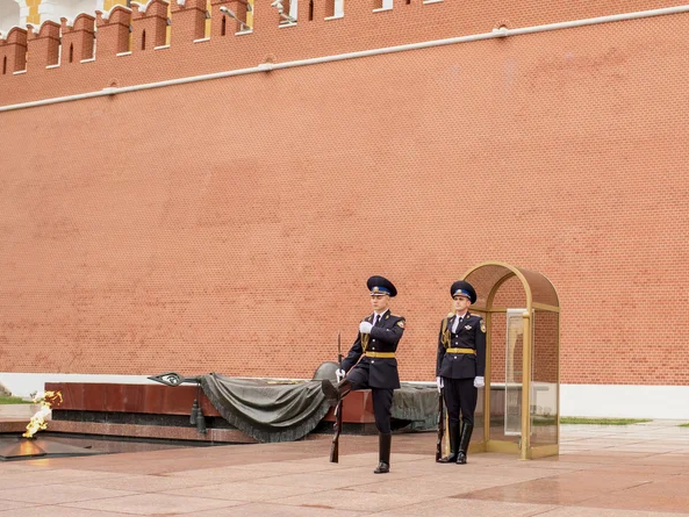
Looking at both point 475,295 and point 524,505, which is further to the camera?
point 475,295

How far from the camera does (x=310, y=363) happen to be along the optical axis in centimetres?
1539

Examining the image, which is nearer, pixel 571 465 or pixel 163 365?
pixel 571 465

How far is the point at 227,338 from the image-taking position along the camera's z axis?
16.2 m

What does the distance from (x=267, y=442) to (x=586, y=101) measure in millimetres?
6686

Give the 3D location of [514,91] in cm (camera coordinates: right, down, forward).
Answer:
(237, -233, 1439)

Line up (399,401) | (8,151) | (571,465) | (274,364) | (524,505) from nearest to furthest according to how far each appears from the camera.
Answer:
(524,505)
(571,465)
(399,401)
(274,364)
(8,151)

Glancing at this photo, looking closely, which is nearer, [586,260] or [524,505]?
[524,505]

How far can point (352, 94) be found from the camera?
15742 mm

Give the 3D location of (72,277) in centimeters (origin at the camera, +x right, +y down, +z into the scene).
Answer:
(-474, 32, 1801)

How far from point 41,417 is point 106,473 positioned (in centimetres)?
372

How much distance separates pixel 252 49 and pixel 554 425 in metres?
10.8

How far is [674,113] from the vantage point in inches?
522

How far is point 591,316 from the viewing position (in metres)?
13.4

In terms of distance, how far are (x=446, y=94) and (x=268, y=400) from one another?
6.42 m

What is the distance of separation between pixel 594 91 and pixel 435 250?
308 cm

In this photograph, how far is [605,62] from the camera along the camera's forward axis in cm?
1380

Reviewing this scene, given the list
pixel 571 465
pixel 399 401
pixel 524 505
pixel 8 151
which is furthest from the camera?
pixel 8 151

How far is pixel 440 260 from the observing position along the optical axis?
575 inches

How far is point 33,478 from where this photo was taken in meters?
5.82

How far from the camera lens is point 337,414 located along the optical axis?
22.1ft

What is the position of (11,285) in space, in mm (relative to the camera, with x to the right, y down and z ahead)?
(-6037, 484, 18698)

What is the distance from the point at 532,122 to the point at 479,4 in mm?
2014
